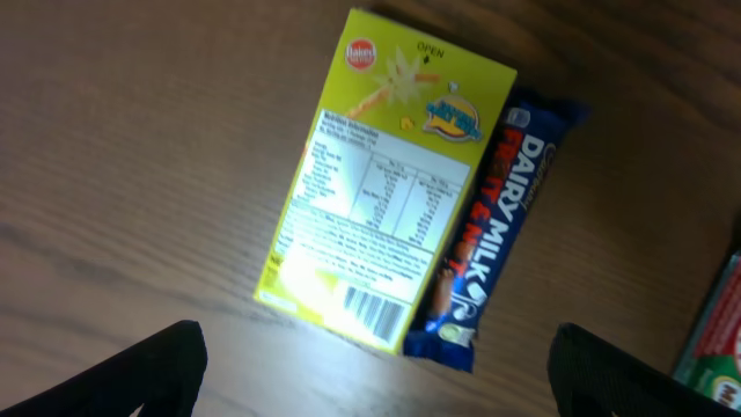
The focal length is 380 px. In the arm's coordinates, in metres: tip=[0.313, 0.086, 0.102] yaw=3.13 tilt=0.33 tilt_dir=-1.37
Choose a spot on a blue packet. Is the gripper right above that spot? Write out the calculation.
Blue packet: at (538, 119)
Where the gripper would land: (385, 254)
Error right in the image: about 0.070 m
Error up in the image: about 0.065 m
Image right, in the arm's axes = (cos(yaw), sin(yaw)) = (cos(3.13), sin(3.13)) = (-1.000, 0.012)
Image up, in the arm's axes = (-sin(yaw), cos(yaw)) = (-0.012, -1.000)
Move = error right * image right + error up * image up = 0.070 * (-1.000, 0.012) + 0.065 * (-0.012, -1.000) = (-0.071, -0.064) m
Target = tip + move = (0.313, 0.086) + (-0.071, -0.064) = (0.242, 0.022) m
Length of the move = sqrt((-0.071)^2 + (-0.064)^2) = 0.096 m
Lined up (within 0.02 m)? 0.096 >= 0.02, so no
